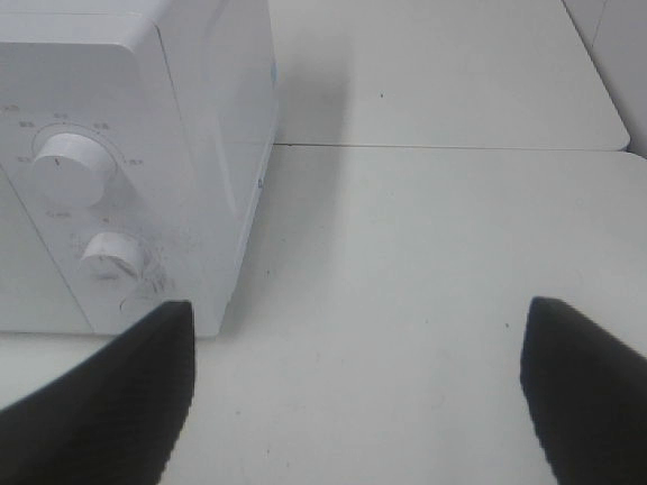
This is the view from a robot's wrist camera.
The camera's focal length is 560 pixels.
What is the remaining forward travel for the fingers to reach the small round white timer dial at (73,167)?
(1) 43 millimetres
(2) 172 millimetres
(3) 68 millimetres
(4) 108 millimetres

2

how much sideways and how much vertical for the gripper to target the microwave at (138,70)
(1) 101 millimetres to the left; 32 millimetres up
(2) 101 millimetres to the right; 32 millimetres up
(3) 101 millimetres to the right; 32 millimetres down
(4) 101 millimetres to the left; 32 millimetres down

1

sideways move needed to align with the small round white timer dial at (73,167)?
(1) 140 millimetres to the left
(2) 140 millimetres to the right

1

